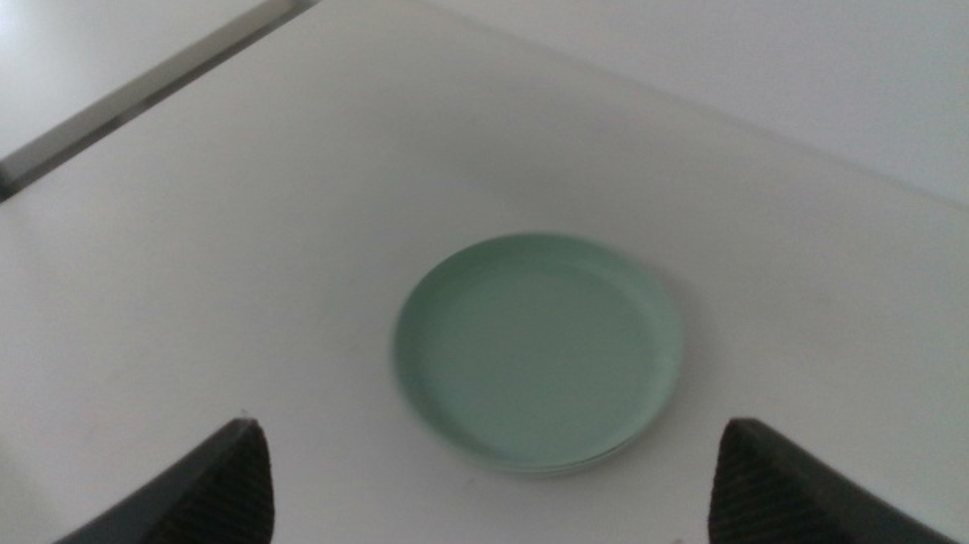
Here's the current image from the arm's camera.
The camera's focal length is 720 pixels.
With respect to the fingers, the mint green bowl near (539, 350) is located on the right.
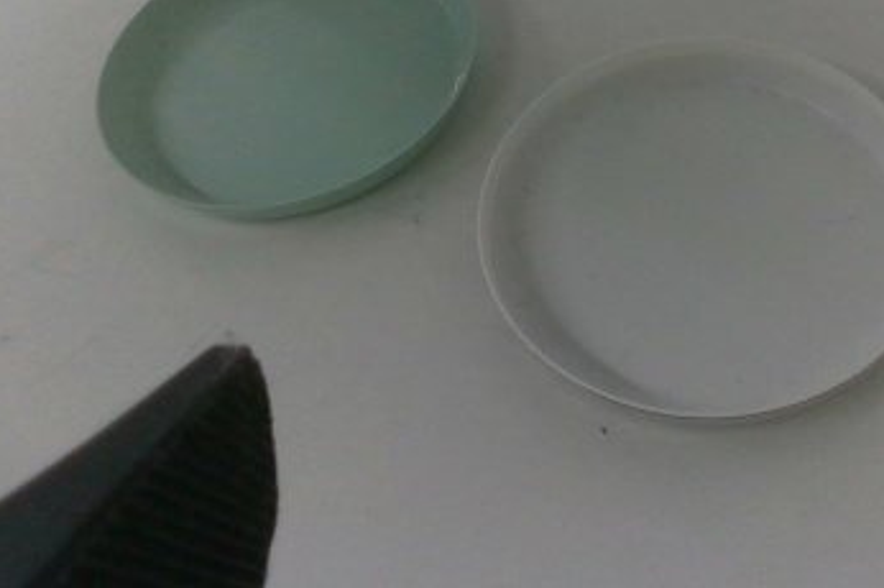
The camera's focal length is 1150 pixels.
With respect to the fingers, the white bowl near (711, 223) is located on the right.
